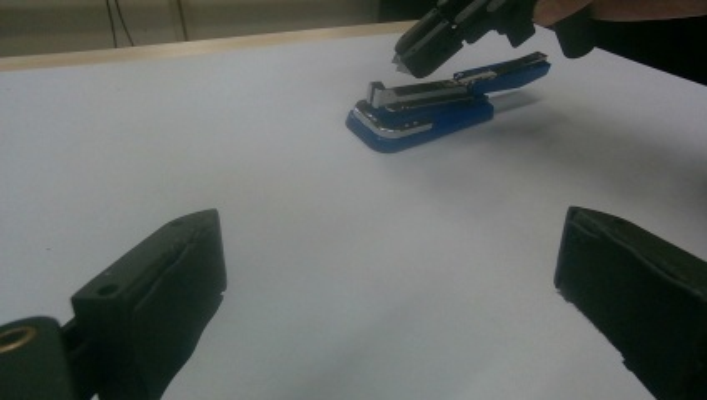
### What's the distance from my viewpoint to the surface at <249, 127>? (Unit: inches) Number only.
10.9

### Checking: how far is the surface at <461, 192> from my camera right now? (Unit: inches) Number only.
9.6

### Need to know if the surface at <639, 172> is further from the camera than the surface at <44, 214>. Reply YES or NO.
YES

